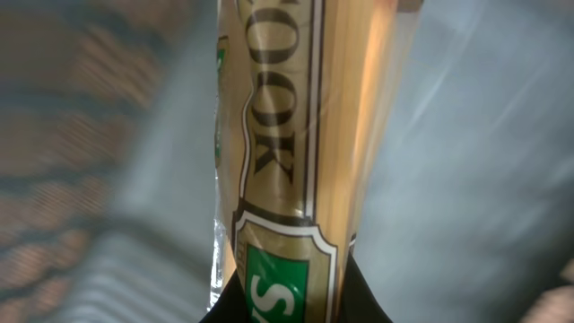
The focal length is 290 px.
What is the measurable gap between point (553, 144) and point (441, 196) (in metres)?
0.078

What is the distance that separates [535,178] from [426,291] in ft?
0.355

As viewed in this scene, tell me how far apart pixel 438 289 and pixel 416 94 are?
14.2 centimetres

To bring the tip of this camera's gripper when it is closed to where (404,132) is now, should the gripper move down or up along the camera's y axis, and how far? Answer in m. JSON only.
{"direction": "up", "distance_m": 0.055}

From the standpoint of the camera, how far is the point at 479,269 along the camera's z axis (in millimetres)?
206

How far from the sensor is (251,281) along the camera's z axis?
6.1 cm

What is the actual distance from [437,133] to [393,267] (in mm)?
102

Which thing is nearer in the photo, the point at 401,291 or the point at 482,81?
the point at 482,81

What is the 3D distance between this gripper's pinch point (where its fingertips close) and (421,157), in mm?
147

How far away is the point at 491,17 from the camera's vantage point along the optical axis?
0.610ft

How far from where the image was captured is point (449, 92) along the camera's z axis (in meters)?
0.195

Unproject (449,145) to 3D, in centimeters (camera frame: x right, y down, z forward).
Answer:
(11.1, -1.2, 19.9)

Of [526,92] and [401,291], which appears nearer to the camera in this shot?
[526,92]

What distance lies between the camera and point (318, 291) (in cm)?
5.9

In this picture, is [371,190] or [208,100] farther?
[371,190]

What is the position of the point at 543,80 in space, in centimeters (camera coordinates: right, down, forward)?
(16.5, -5.3, 18.7)

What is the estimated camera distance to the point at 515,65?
18.8 cm

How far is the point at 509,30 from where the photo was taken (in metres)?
0.186

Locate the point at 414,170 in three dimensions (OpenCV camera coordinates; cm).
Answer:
(8.9, 0.5, 20.4)

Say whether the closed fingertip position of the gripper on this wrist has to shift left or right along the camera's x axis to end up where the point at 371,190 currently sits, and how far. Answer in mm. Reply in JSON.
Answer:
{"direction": "right", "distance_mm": 61}

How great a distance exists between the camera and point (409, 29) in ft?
0.632

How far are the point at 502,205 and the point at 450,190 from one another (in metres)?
0.036

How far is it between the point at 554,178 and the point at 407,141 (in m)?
0.099

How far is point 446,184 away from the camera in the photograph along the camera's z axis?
202 millimetres

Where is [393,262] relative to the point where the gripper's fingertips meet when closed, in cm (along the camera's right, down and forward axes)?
(7.8, 4.0, 11.8)
